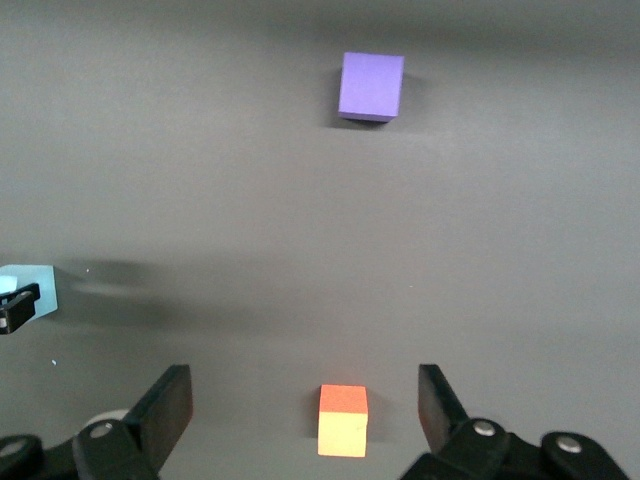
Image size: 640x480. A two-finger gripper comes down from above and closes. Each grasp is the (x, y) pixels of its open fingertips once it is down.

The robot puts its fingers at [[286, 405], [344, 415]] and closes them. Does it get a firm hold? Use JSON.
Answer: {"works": false, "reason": "finger_hits_object"}

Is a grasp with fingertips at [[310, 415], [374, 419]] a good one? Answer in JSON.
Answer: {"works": true}

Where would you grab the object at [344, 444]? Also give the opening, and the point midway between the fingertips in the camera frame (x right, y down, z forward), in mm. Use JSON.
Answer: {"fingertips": [[312, 418], [372, 420]], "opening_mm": 79, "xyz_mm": [26, 234, 506]}

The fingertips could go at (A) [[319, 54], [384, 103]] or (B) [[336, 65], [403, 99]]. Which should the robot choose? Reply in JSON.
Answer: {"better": "B", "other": "finger_hits_object"}

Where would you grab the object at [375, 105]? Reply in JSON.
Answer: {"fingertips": [[331, 86], [405, 93]]}

